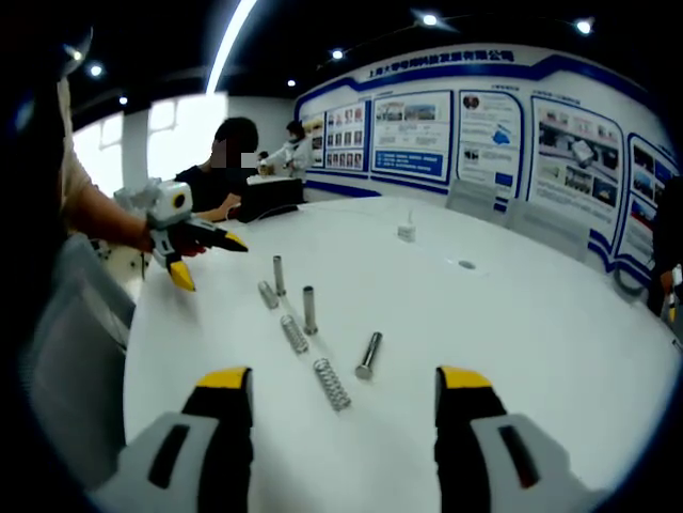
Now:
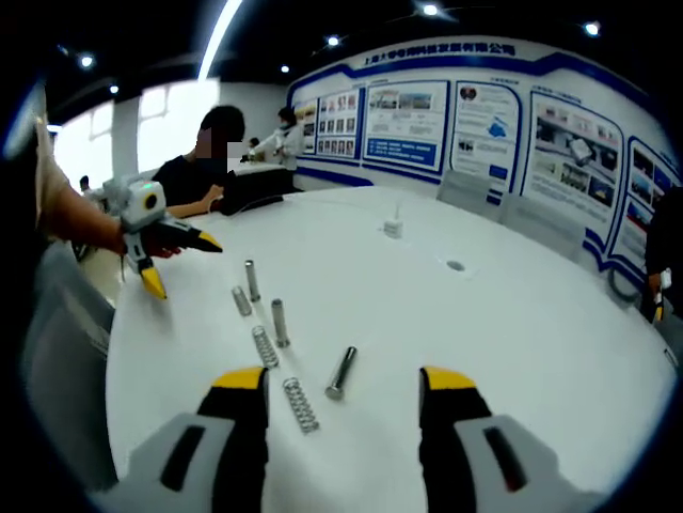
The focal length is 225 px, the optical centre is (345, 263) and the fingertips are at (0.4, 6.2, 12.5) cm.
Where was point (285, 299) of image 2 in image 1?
[315, 288]
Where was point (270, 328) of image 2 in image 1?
[298, 317]
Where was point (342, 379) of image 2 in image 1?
[370, 360]
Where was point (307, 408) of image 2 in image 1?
[339, 386]
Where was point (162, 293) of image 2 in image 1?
[191, 285]
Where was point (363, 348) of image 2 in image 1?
[386, 335]
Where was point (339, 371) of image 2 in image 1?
[367, 352]
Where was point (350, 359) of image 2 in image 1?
[376, 343]
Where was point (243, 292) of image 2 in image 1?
[270, 287]
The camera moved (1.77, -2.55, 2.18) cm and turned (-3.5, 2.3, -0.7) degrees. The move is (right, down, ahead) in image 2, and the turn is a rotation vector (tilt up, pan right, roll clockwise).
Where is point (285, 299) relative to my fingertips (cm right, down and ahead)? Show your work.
In image 1: (315, 288)
Lens distortion: too large to triangulate
Depth by eye ≈ 29.6 cm
Right of the camera ≈ -8.1 cm
Down from the camera ≈ 4.9 cm
Offset = (right, down, depth) - fingertips = (-8.1, 4.9, 29.6) - (0.4, 6.2, 12.5) = (-8.5, -1.3, 17.1) cm
Between the fingers? no
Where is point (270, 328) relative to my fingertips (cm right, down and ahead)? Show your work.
In image 1: (298, 317)
Lens distortion: small
Without the rotation = (298, 317) rotated by (3.5, -2.3, 0.7) degrees = (289, 302)
Parallax in y = 302 - 328 = -26 px
Pixels from centre = 302 - 263 = 39 px
Depth = (focal length · move down - pixels from centre · move ahead) / parallax = (225 · (-2.55) - 39 · 2.18) / (-26) = (-573.75 - 85.02) / (-26) = -658.77 / (-26) = 25.3 cm
Right of the camera ≈ -9.0 cm
Down from the camera ≈ 7.8 cm
Offset = (right, down, depth) - fingertips = (-9.0, 7.8, 25.3) - (0.4, 6.2, 12.5) = (-9.4, 1.6, 12.8) cm
Between the fingers? no
